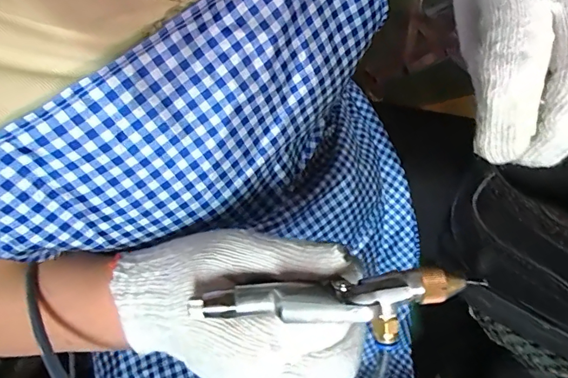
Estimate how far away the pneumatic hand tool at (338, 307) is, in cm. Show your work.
Opposite edges: (190, 312), (487, 284)
True span across the line of sight ≈ 13.6 cm
Span in pixels = √((487 - 190)² + (312 - 284)²) = 298 px
Focal length ≈ 430 px
Distance from the camera = focal length · true span / span in pixels = 430 · 13.6 / 298 = 19.6 cm
